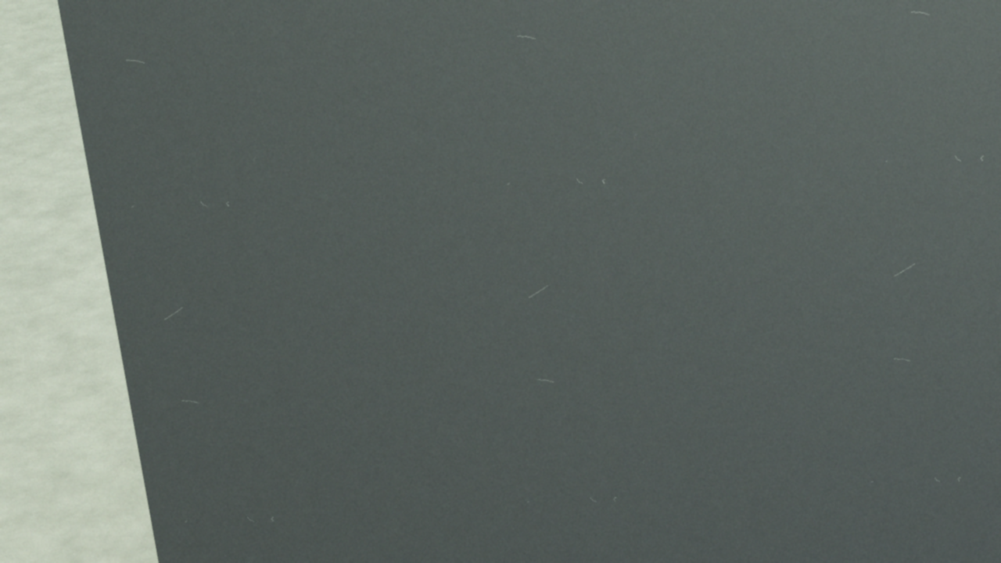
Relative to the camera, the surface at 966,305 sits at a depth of 35.8 cm.
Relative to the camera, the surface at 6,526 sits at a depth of 236.5 cm.
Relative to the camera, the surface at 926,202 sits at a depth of 34.7 cm.
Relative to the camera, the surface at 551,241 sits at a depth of 35.0 cm.
